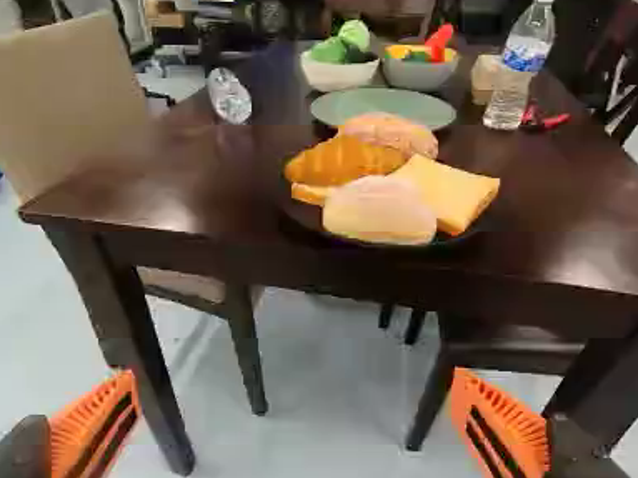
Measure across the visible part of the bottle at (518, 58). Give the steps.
Physical size ~ 6.1 cm
Endpoints: (503, 52), (540, 67)
Apparent size = sqrt((540 - 503)**2 + (67 - 52)**2) = 40 px
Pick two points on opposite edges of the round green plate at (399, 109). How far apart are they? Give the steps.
Physical size ~ 25.3 cm
Endpoints: (312, 106), (455, 111)
Apparent size = sqrt((455 - 312)**2 + (111 - 106)**2) = 143 px
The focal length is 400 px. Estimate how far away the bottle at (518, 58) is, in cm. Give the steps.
Depth = focal length * physical size / apparent size = 400 * 6.1 / 40 = 61.0 cm
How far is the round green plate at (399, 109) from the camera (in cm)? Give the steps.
Depth = focal length * physical size / apparent size = 400 * 25.3 / 143 = 70.8 cm
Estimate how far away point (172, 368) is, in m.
1.149
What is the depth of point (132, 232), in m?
0.447
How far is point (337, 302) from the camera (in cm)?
134.9
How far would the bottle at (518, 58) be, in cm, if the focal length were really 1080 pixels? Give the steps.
Depth = focal length * physical size / apparent size = 1080 * 6.1 / 40 = 164.7 cm
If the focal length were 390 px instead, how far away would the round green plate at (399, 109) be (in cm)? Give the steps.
Depth = focal length * physical size / apparent size = 390 * 25.3 / 143 = 69.0 cm
